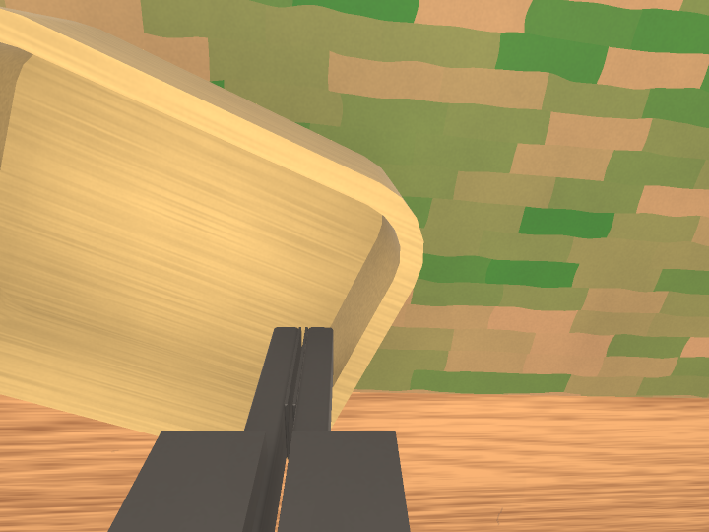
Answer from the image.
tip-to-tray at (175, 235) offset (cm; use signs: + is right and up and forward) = (-3.6, 2.5, 1.9)
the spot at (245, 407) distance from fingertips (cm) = 3.2
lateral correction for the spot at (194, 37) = left
